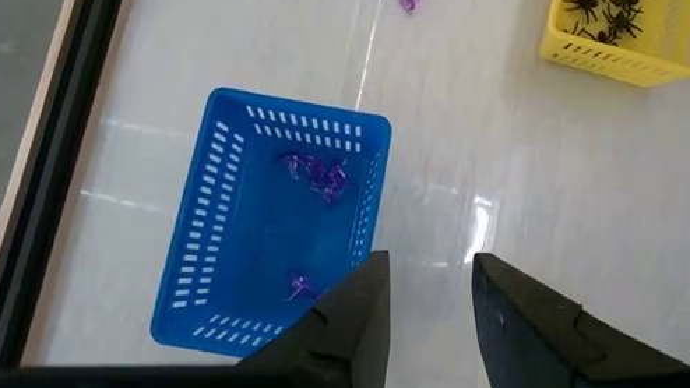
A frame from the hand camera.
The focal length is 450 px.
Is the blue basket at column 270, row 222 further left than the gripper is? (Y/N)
Y
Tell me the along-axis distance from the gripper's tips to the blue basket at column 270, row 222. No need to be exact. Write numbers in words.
nineteen centimetres
